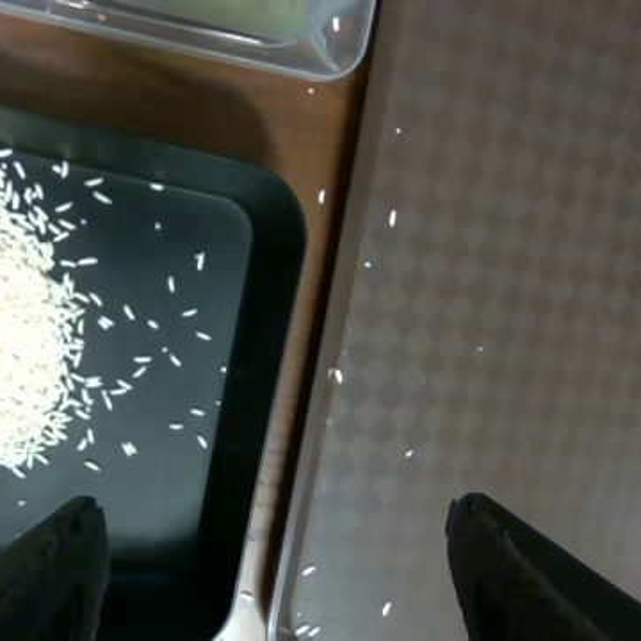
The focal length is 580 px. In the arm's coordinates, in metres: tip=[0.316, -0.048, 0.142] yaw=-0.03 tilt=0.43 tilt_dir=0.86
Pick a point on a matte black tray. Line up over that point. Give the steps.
Matte black tray: at (175, 492)
Going straight down, the gripper lands at: (171, 358)
Error right in the image: about 0.001 m
Error up in the image: about -0.059 m
Image right, in the arm's axes = (cos(yaw), sin(yaw)) = (cos(-0.03), sin(-0.03)) = (1.000, -0.030)
Image up, in the arm's axes = (-sin(yaw), cos(yaw)) = (0.030, 1.000)
Move = error right * image right + error up * image up = 0.001 * (1.000, -0.030) + (-0.059) * (0.030, 1.000) = (-0.001, -0.059) m
Goal = tip + move = (0.316, -0.048) + (-0.001, -0.059) = (0.315, -0.107) m
Distance to move = sqrt((-0.001)^2 + (-0.059)^2) = 0.059 m
Lined up before the move (within 0.02 m)? 0.059 >= 0.02, so no
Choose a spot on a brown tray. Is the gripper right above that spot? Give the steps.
Brown tray: at (576, 344)
Going straight down, the gripper lands at: (171, 358)
Error right in the image: about 0.201 m
Error up in the image: about -0.002 m
Image right, in the arm's axes = (cos(yaw), sin(yaw)) = (cos(-0.03), sin(-0.03)) = (1.000, -0.030)
Image up, in the arm's axes = (-sin(yaw), cos(yaw)) = (0.030, 1.000)
Move = error right * image right + error up * image up = 0.201 * (1.000, -0.030) + (-0.002) * (0.030, 1.000) = (0.201, -0.008) m
Goal = tip + move = (0.316, -0.048) + (0.201, -0.008) = (0.517, -0.056) m
Distance to move = sqrt(0.201^2 + (-0.008)^2) = 0.201 m
Lined up (within 0.02 m)? 0.201 >= 0.02, so no
